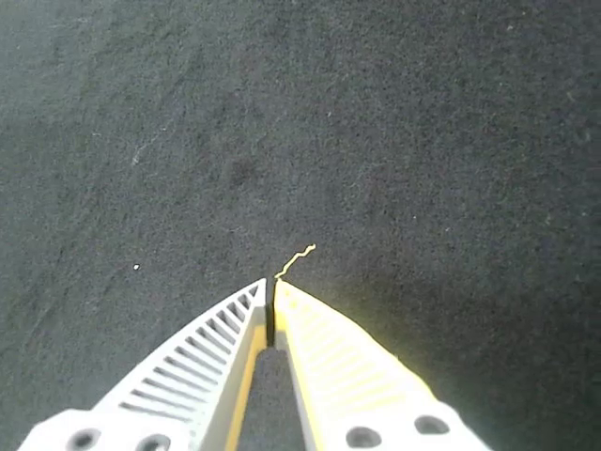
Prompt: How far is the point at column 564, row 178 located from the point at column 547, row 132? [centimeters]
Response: They're about 1.7 centimeters apart.

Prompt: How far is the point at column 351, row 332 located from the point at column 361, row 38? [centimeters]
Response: They're about 13.2 centimeters apart.

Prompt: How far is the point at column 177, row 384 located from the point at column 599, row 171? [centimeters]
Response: They're about 14.5 centimeters apart.

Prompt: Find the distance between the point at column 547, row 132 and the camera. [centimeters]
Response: Roughly 14.9 centimeters from the viewpoint.

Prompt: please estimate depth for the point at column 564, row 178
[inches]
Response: Close to 5.7 inches.

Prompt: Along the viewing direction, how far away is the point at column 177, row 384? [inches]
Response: The point at column 177, row 384 sits about 3.4 inches away.

